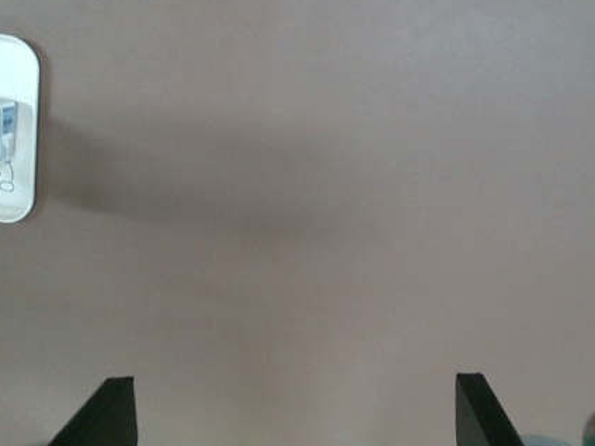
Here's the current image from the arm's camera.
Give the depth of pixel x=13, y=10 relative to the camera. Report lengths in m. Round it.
0.62m
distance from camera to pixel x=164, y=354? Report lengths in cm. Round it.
71cm
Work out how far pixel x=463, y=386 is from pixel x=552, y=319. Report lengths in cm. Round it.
57cm
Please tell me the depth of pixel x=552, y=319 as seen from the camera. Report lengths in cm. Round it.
64cm
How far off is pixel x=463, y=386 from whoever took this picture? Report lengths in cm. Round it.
14cm
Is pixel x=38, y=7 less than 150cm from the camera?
yep
